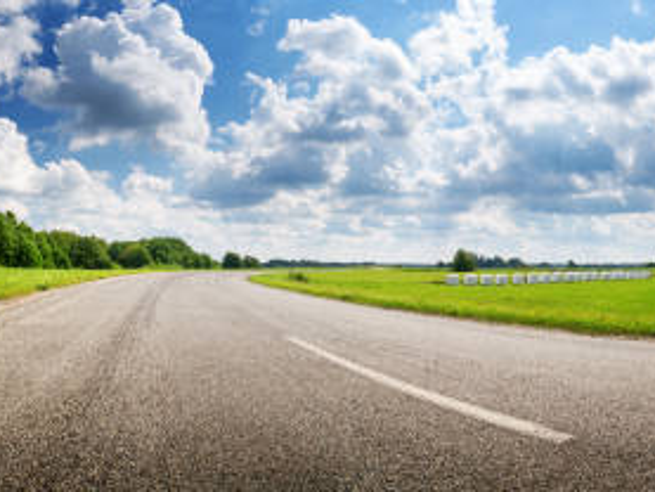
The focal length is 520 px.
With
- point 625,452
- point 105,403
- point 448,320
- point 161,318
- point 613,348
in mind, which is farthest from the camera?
point 448,320

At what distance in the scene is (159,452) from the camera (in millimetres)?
2776

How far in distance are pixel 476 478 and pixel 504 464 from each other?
0.27 meters

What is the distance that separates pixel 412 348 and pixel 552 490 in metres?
4.76

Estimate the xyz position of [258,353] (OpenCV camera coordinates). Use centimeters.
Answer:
(-89, 136, 648)

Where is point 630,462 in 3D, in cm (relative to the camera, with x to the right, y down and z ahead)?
(154, 112, 278)

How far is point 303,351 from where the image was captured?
6.72 meters

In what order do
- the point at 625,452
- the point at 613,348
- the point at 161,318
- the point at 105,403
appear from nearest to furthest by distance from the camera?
the point at 625,452 → the point at 105,403 → the point at 613,348 → the point at 161,318

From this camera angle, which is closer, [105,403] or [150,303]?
[105,403]

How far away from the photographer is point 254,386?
4.54 metres

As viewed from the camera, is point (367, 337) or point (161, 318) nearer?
point (367, 337)

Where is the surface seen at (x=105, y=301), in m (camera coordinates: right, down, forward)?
(-7.11, 1.77, 15.91)

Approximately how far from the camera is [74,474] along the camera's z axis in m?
2.46

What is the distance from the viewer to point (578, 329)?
1136 cm

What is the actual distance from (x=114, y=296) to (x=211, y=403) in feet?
52.9

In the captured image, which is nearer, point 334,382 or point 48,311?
point 334,382

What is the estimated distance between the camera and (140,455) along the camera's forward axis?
2.74 meters

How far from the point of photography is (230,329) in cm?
911

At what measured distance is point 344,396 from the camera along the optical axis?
4205 mm

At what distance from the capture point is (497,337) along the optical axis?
30.2ft

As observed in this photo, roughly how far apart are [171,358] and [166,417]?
105 inches

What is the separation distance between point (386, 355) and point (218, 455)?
388cm

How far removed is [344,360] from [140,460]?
11.6ft
